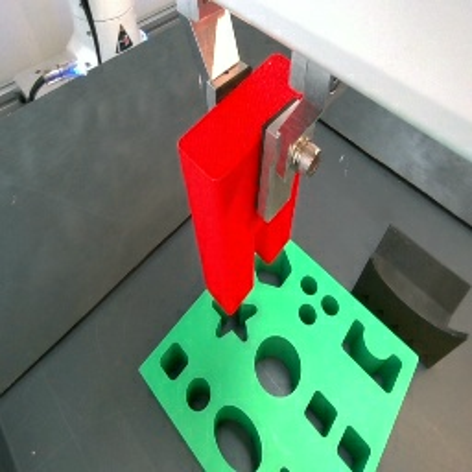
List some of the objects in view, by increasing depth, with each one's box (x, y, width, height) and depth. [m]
- green shape sorting board: [140, 242, 279, 230]; 0.320 m
- black curved block: [352, 227, 118, 140]; 0.419 m

